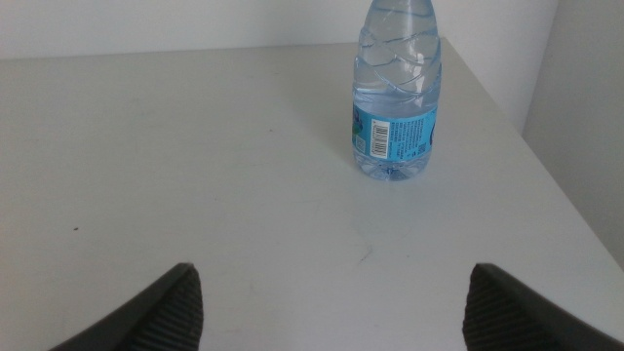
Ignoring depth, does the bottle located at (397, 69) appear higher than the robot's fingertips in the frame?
Yes.
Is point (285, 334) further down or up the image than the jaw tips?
In the image, point (285, 334) appears further down.
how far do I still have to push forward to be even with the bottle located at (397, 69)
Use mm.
Still 215 mm.
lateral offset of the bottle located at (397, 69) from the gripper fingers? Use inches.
I'd say 2.1 in right.
